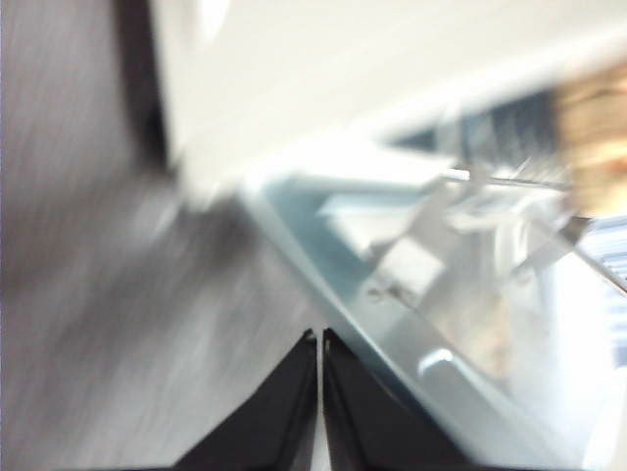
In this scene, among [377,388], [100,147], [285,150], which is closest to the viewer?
[377,388]

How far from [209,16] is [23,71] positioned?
71mm

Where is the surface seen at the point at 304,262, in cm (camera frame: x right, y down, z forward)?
(-0.5, 0.9, 14.5)

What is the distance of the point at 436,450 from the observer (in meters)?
0.068

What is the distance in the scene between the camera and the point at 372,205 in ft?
0.762

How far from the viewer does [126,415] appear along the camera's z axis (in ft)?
0.473

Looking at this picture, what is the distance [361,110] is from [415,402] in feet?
0.244

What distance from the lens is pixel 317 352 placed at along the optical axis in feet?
0.342

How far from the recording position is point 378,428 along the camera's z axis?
0.074 m

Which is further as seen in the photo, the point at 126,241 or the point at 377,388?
the point at 126,241

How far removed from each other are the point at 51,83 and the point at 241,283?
0.099 meters

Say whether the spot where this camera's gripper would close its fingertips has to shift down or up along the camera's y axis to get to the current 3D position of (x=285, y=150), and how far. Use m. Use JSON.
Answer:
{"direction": "up", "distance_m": 0.048}

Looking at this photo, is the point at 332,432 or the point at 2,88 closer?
the point at 332,432

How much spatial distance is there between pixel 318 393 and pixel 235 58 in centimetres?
8.3

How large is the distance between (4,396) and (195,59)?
10.4cm

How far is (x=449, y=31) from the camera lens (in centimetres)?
8.2

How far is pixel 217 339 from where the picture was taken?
0.176 meters

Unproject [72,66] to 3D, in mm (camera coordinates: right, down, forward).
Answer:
(-84, -57, 151)

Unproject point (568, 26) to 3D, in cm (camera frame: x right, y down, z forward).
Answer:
(4.0, -3.4, 7.3)

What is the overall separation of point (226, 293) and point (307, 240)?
4.9 centimetres

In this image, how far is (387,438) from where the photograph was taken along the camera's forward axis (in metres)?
0.071

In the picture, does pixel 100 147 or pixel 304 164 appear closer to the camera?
pixel 100 147

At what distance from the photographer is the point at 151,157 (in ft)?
0.548

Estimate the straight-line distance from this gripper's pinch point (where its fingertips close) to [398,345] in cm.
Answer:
2.3

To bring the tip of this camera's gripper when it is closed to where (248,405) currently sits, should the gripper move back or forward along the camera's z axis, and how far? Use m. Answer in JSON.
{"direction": "back", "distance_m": 0.052}

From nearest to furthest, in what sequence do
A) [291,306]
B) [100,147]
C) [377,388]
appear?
[377,388] < [100,147] < [291,306]

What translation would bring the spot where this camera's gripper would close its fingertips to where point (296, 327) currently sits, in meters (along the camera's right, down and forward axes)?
(-0.012, 0.016, 0.078)
